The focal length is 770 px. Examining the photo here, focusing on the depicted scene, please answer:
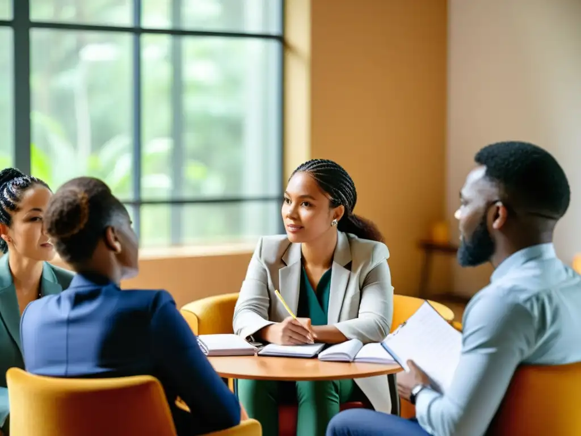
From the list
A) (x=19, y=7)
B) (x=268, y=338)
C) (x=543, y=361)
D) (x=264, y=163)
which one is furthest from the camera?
(x=264, y=163)

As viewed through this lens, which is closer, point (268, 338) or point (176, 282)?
point (268, 338)

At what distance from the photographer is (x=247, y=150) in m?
6.30

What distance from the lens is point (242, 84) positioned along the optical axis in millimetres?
6230

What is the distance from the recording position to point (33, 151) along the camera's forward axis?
5566 millimetres

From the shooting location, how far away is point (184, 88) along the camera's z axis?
6004 millimetres

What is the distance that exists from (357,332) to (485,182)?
1.16 meters

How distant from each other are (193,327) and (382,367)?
106 cm

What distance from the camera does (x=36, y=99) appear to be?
219 inches

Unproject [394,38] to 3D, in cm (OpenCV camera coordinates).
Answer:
(87, -150, 646)

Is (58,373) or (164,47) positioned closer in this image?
(58,373)

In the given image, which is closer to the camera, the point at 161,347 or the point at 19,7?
the point at 161,347

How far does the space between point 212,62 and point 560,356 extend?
4.77 m

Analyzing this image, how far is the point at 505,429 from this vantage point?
5.81 ft

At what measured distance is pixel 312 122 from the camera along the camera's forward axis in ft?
20.2

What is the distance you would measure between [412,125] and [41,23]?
3090mm

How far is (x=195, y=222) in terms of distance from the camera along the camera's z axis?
6.10m

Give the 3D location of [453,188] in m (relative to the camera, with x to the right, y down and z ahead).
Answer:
(1.43, -0.26, 6.80)

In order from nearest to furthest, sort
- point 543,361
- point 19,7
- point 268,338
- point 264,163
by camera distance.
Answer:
point 543,361
point 268,338
point 19,7
point 264,163

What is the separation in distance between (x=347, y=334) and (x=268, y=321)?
0.37 meters

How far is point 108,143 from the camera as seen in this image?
5.79 m

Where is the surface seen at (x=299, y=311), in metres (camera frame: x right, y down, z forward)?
(0.04, 0.38, 3.14)

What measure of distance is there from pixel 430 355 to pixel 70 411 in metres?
0.89
